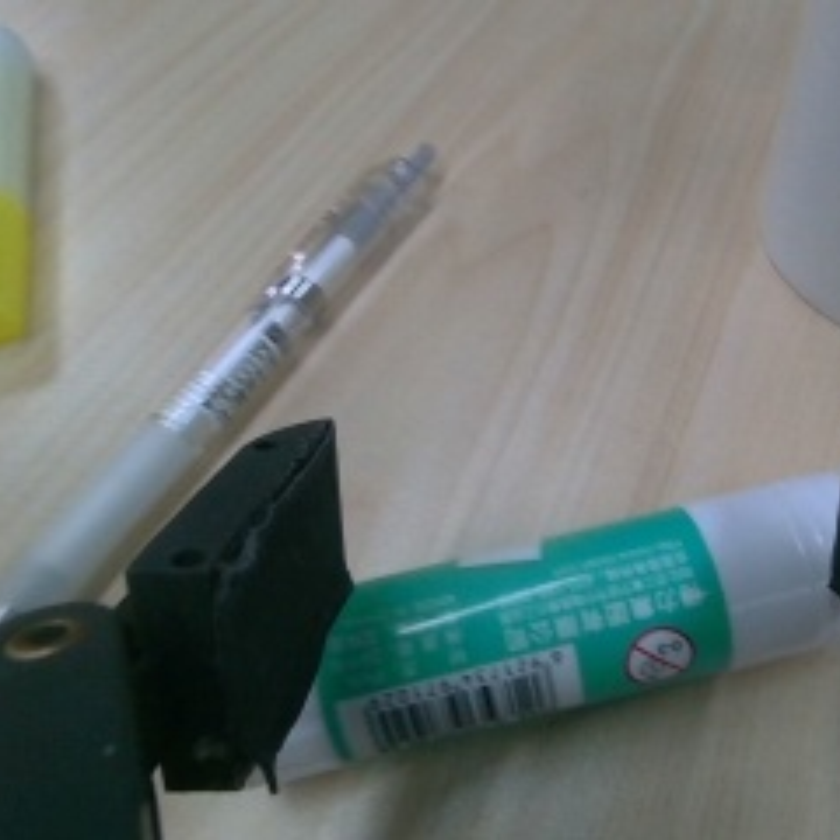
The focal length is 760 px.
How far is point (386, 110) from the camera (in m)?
0.212
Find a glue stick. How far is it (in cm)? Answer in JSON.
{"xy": [659, 600], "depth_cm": 10.5}
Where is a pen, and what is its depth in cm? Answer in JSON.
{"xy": [64, 568], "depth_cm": 12.8}
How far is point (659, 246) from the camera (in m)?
0.178
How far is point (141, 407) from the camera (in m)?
0.157
